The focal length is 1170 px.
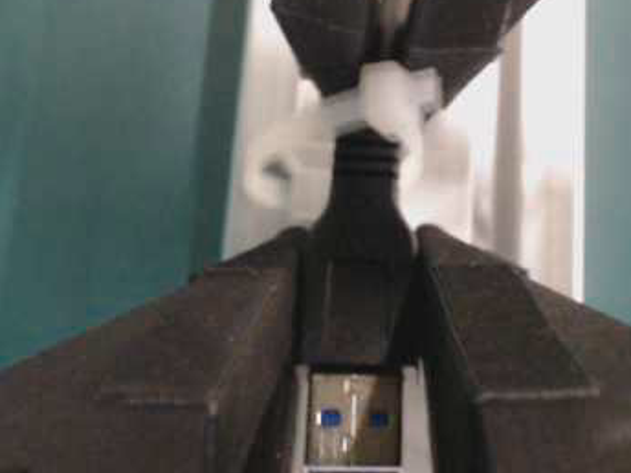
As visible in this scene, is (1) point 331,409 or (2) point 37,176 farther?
(2) point 37,176

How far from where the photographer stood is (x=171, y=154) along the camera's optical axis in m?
0.22

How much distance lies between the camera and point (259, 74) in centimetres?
19.4

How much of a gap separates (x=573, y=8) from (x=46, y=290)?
10.8 centimetres

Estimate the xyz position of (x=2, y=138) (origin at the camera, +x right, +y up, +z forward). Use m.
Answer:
(-0.059, 0.019, 0.226)

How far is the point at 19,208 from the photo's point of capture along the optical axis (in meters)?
0.22

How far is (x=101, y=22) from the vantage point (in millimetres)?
232

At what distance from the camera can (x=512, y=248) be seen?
19.4cm

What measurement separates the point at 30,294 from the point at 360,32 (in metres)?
0.11

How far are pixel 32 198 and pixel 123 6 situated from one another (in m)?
0.04

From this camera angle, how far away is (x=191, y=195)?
0.725 feet

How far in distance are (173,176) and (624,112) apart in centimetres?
8.7

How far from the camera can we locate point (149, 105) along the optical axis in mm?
226

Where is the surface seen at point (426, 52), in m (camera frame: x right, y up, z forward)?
(0.012, 0.021, 0.131)

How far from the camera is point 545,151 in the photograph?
196mm

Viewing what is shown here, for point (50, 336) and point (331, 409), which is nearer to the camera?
point (331, 409)

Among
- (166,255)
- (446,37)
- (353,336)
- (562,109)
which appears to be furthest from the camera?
(166,255)

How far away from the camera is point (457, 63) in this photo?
0.13m

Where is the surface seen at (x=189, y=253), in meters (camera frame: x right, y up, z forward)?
(-0.023, -0.003, 0.218)

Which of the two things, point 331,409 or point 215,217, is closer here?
point 331,409

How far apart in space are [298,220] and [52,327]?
58 mm

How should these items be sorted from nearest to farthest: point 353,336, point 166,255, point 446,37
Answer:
point 446,37, point 353,336, point 166,255

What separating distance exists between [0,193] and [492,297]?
0.13 meters
